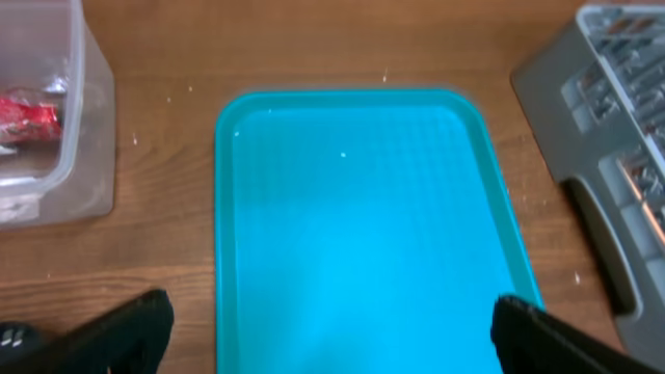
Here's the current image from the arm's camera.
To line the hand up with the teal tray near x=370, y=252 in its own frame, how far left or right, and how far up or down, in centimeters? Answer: right: 3.6 centimeters, down: 13.1 centimeters
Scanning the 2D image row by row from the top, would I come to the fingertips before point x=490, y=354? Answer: yes
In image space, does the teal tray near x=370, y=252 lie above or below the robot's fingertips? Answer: above
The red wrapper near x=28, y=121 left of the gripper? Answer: yes
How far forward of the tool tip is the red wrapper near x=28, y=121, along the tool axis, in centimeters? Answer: 19.1 centimeters
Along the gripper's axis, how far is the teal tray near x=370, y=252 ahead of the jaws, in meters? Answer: 0.198 meters
